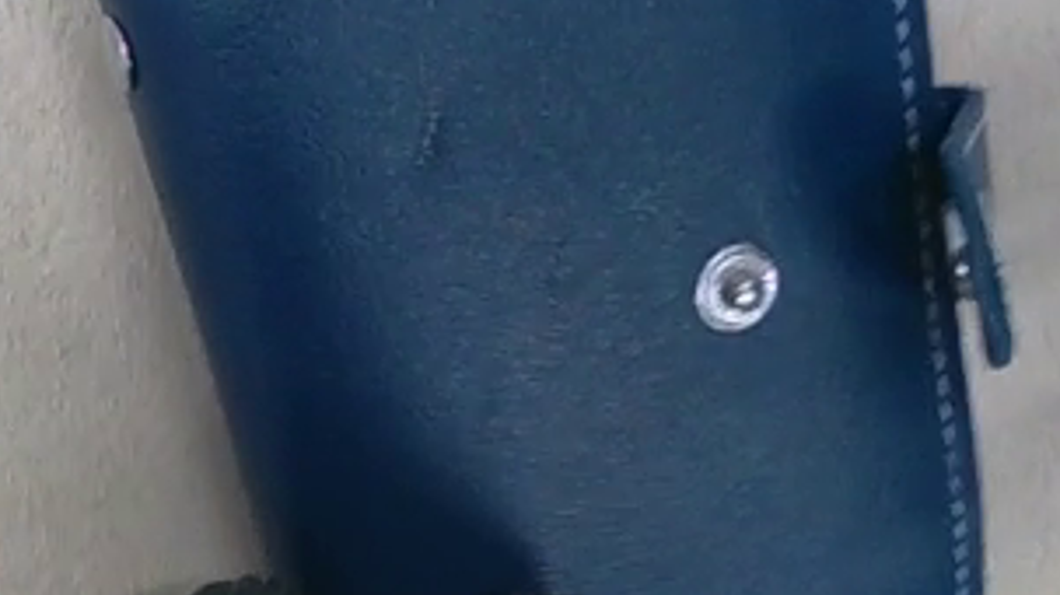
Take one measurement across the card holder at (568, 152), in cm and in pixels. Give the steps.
True size ~ 8.0 cm
Edges: (214, 371), (980, 174)
Apparent size = sqrt((980 - 214)**2 + (371 - 174)**2) = 791 px
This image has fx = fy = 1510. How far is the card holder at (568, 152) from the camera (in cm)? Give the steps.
Distance from the camera = focal length * true size / apparent size = 1510 * 8.0 / 791 = 15.3 cm
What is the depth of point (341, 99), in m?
0.137
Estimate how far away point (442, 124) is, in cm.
14.0
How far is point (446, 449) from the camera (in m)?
0.149
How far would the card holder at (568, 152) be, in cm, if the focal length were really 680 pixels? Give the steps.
Distance from the camera = focal length * true size / apparent size = 680 * 8.0 / 791 = 6.9 cm
